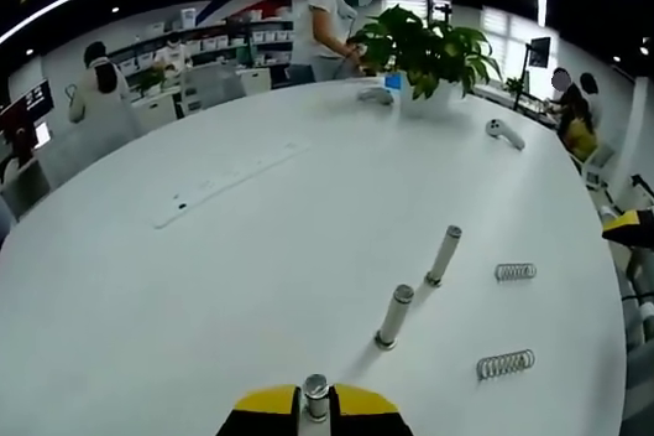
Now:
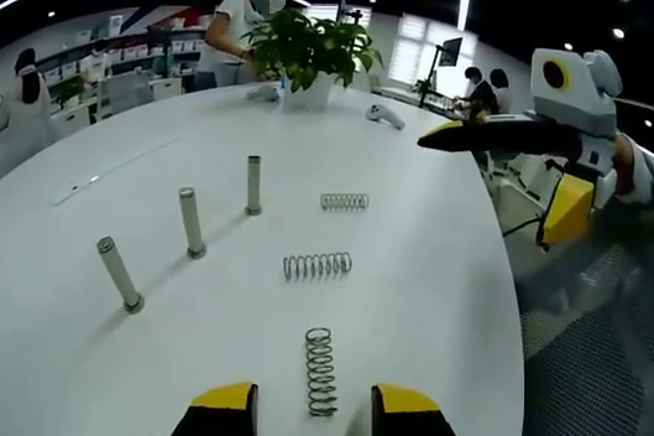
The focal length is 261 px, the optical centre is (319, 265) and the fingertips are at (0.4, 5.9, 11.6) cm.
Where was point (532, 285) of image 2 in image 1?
[639, 364]
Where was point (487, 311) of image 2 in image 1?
[608, 397]
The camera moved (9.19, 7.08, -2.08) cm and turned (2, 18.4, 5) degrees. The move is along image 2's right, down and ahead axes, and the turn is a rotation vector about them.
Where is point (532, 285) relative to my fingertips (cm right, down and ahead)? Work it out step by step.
Same point in image 1: (639, 364)
Lens distortion: too large to triangulate
Estimated depth ≈ 22.4 cm
Right of the camera ≈ 24.3 cm
Down from the camera ≈ 2.3 cm
Offset = (right, down, depth) - fingertips = (24.3, 2.3, 22.4) - (0.4, 5.9, 11.6) = (23.9, -3.6, 10.8) cm
If I closed now, would that point be between the fingertips? no
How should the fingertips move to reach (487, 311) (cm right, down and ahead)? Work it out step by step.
Same point in image 1: (608, 397)
Lens distortion: too large to triangulate
Estimated depth ≈ 20.0 cm
Right of the camera ≈ 15.4 cm
Down from the camera ≈ 4.2 cm
Offset = (right, down, depth) - fingertips = (15.4, 4.2, 20.0) - (0.4, 5.9, 11.6) = (15.0, -1.7, 8.4) cm
If I closed now, would that point be between the fingertips? no
